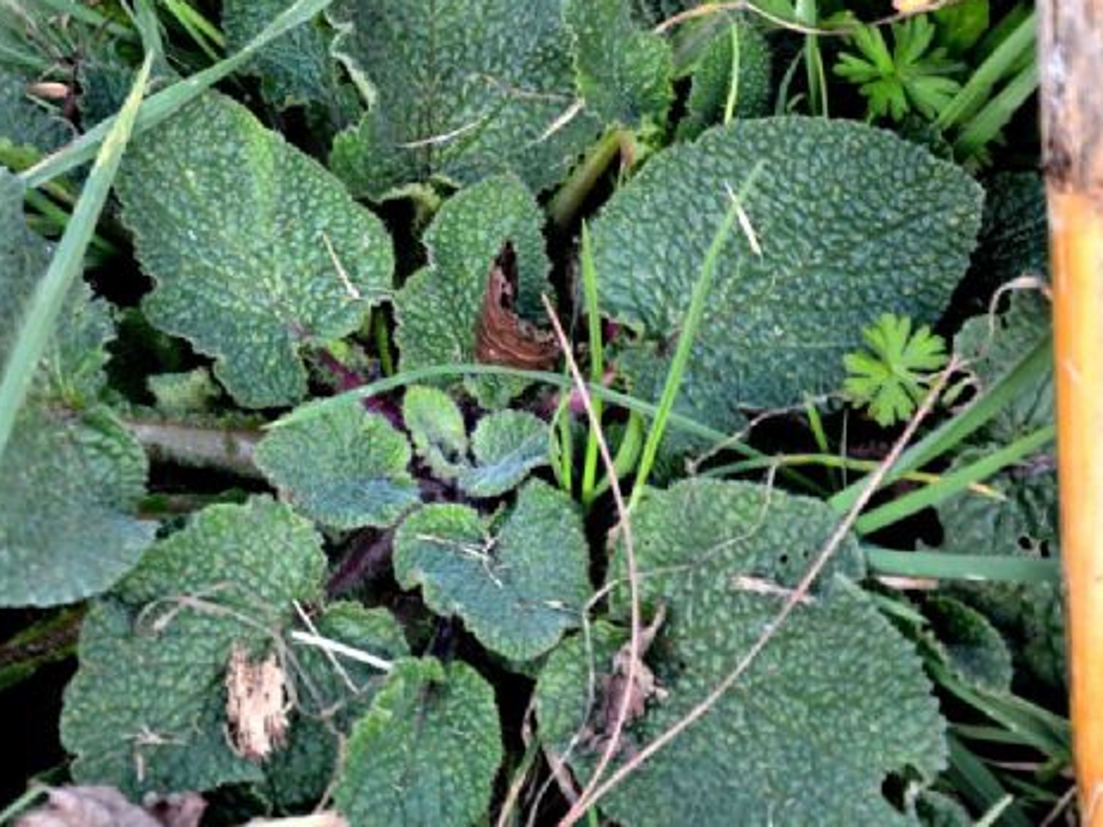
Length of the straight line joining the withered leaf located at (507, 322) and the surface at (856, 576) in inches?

around 4.5 inches

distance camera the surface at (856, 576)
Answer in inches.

around 22.2 inches

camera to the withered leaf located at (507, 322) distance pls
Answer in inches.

around 24.2 inches

